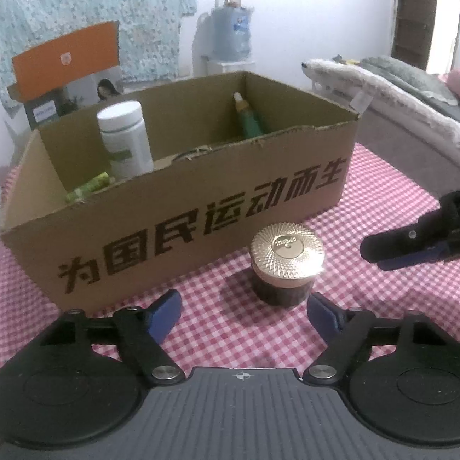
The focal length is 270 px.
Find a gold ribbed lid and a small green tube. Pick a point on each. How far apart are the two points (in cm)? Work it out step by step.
Gold ribbed lid: pixel (286, 265), depth ≈ 18.3 cm
Small green tube: pixel (90, 186), depth ≈ 30.1 cm
Difference across the image ≈ 24.6 cm
Depth difference = 30.1 - 18.3 = 11.8 cm
Straight-line distance = √(difference across the image² + depth difference²) = √(24.6² + 11.8²) = 27.3 cm
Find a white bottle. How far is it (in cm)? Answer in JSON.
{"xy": [124, 138], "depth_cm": 24.7}
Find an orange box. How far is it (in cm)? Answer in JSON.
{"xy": [66, 67], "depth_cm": 68.6}
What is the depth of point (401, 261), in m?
0.14
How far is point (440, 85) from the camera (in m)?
0.70
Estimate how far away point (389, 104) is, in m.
0.52
